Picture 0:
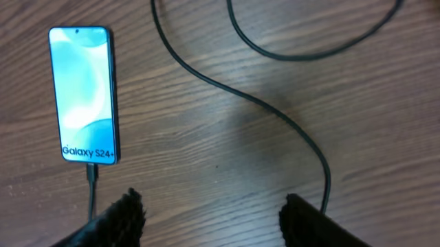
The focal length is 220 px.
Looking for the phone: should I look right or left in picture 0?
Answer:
left
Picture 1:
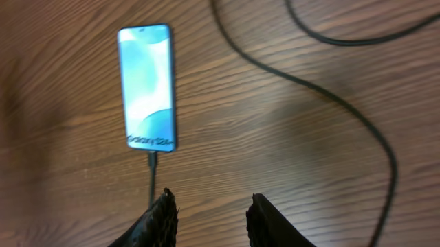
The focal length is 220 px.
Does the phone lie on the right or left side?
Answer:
left
